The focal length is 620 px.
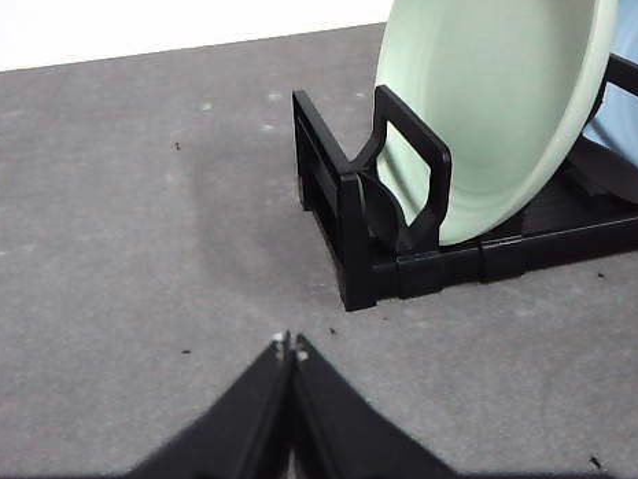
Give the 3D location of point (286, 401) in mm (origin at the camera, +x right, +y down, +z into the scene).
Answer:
(-6, 28, 109)

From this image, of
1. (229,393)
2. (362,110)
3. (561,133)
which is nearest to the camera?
(229,393)

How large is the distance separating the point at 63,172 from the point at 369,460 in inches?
17.71

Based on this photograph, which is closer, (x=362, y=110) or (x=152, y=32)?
(x=362, y=110)

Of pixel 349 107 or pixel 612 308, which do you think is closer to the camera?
pixel 612 308

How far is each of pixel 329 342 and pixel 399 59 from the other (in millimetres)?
196

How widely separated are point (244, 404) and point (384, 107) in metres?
0.304

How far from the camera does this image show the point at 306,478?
0.333ft

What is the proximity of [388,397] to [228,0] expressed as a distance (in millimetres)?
568

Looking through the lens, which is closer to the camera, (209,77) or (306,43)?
(209,77)

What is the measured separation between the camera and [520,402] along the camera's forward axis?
269 mm

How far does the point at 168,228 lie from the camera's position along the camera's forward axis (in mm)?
400

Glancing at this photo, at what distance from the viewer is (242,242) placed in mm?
382

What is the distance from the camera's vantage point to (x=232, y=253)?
373 millimetres

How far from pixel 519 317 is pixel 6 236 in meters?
0.318

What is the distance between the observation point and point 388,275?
0.325 meters

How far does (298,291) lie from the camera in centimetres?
34.0

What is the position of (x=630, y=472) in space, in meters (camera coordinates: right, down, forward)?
(0.115, 0.087, 0.239)

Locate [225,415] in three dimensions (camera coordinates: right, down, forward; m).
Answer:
(-0.014, 0.027, 0.094)

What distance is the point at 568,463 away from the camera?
0.800 feet

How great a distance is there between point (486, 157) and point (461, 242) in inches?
1.84

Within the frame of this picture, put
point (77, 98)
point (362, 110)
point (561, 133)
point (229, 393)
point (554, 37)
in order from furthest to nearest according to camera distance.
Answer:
point (77, 98), point (362, 110), point (554, 37), point (561, 133), point (229, 393)

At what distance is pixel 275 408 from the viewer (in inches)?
3.95
